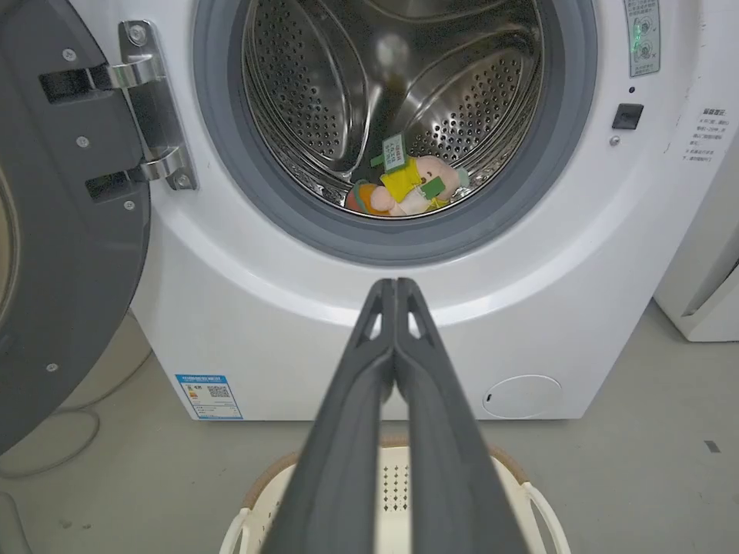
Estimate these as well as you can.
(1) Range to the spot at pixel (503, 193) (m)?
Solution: The spot at pixel (503, 193) sits about 0.39 m away.
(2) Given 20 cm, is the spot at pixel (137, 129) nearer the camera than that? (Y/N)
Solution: N
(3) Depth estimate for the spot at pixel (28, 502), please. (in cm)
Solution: 55 cm from the camera.
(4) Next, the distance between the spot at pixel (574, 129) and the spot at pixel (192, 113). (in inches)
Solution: Just about 13 in.
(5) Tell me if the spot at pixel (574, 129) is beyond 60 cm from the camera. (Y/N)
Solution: N
